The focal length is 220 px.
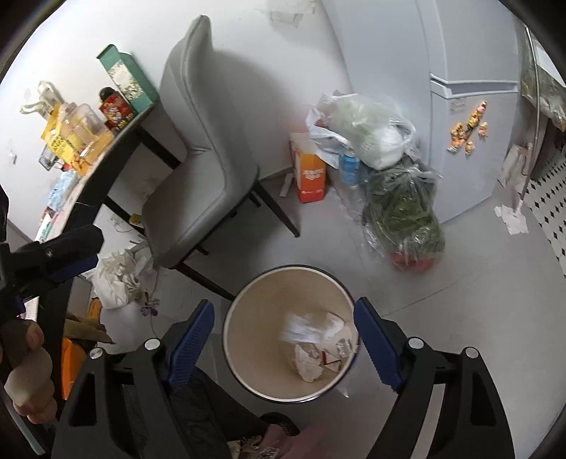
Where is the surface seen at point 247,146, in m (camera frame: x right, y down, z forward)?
(-0.104, -0.282, 0.587)

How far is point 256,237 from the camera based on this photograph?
101.3cm

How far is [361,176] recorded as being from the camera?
645 millimetres

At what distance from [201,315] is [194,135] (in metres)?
0.822

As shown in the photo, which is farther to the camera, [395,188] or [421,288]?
[421,288]

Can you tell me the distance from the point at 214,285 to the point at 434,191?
799 mm

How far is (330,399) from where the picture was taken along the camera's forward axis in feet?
1.878

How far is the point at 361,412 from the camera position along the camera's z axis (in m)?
0.511

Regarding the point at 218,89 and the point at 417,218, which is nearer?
the point at 218,89

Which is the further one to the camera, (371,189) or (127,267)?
(127,267)

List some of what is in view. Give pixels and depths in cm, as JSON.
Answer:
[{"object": "bin", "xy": [244, 335], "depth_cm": 40.7}, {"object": "blurred white scrap", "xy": [301, 330], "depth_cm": 52.6}]

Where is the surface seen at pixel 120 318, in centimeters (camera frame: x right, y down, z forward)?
(-114.4, 53.3, 114.1)

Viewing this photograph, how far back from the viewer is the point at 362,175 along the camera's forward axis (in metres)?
0.642

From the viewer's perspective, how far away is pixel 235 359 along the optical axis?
1.135 ft

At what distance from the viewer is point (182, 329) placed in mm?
81

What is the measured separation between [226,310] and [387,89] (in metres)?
1.038

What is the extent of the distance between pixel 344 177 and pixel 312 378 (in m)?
0.599

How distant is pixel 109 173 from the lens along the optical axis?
406 millimetres
